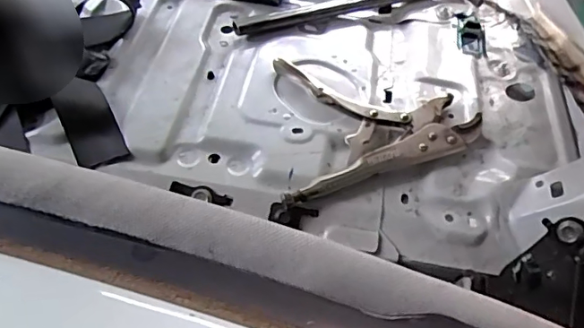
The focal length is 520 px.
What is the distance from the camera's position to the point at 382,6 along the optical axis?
64.7cm

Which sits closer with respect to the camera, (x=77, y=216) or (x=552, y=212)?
(x=77, y=216)

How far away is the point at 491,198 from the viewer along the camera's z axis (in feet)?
1.552

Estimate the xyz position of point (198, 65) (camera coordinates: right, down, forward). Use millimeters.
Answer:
(-103, -108, 575)

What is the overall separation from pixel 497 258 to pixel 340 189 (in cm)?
15.0

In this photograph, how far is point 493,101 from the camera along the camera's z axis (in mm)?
552

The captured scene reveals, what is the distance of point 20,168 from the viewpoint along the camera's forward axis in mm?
193

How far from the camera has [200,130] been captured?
1.696ft

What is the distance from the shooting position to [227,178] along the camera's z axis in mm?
486

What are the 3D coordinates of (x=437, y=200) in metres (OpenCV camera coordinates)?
(0.134, 0.033, 0.480)

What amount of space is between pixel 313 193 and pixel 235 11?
0.944ft

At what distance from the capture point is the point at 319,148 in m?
0.505

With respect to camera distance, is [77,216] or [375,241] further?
[375,241]

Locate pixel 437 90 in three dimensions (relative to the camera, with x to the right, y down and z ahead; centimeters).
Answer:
(15.6, -7.8, 55.7)

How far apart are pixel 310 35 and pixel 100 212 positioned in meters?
0.463

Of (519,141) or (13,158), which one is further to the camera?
(519,141)

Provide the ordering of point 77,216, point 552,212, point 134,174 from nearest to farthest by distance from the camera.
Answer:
1. point 77,216
2. point 552,212
3. point 134,174

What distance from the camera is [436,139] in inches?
19.56

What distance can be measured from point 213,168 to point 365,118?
0.157 m

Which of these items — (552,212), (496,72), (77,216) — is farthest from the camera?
(496,72)

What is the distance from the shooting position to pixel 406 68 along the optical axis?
58.6cm

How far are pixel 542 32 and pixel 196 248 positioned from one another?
0.557 metres

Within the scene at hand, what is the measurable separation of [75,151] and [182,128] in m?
0.103
